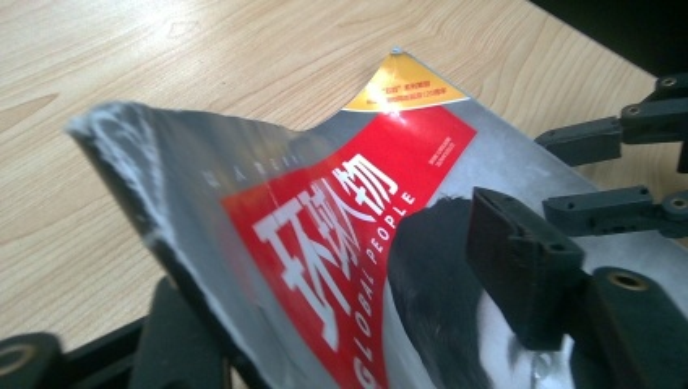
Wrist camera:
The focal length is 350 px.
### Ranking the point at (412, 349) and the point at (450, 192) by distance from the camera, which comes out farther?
point at (450, 192)

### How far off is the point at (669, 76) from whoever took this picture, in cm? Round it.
17

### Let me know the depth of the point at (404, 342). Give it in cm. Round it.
12

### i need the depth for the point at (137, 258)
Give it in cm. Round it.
14

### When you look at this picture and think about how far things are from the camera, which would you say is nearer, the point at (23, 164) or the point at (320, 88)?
point at (23, 164)

